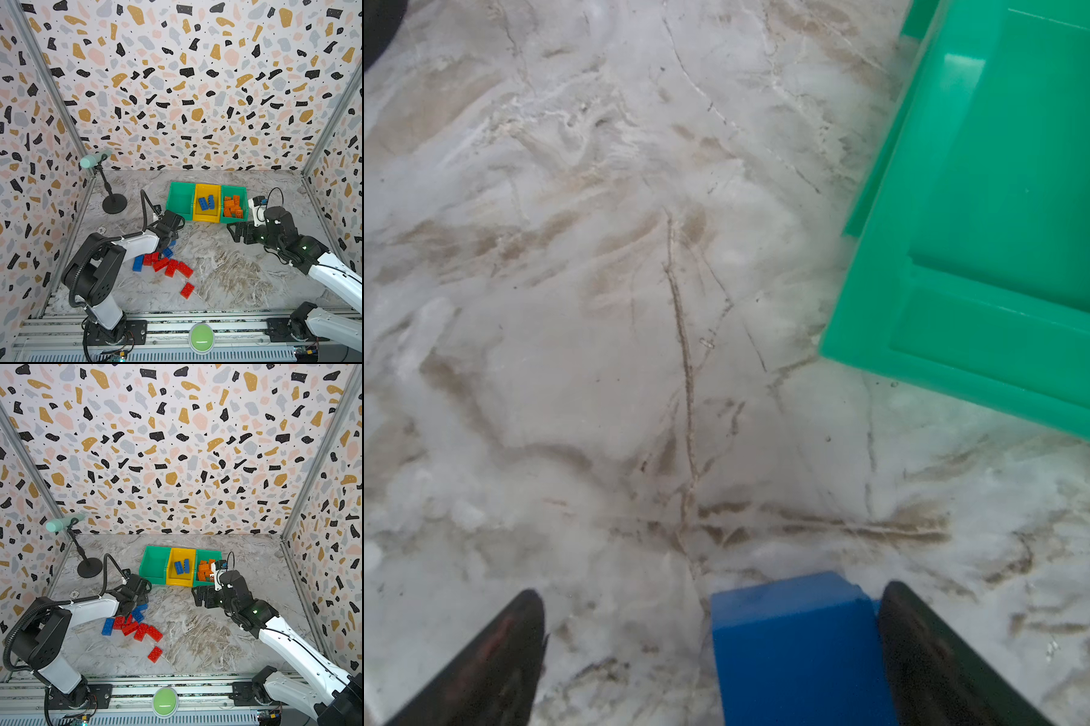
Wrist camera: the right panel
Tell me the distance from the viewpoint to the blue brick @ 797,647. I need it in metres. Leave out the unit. 0.087
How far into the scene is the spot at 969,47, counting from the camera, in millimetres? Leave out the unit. 79
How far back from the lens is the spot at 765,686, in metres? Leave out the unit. 0.085
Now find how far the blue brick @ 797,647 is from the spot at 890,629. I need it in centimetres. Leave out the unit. 2.0
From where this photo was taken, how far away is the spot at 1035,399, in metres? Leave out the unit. 0.111
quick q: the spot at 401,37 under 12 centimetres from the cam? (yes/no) No.
